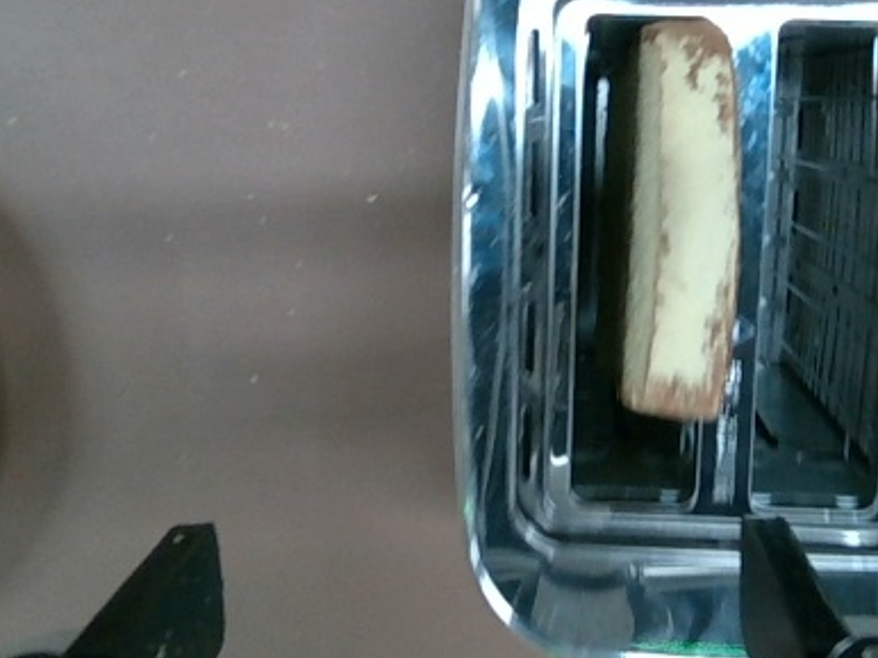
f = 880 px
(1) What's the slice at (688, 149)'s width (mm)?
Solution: About 26 mm.
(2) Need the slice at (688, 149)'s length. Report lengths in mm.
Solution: About 100 mm.
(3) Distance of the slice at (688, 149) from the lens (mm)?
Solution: About 204 mm.
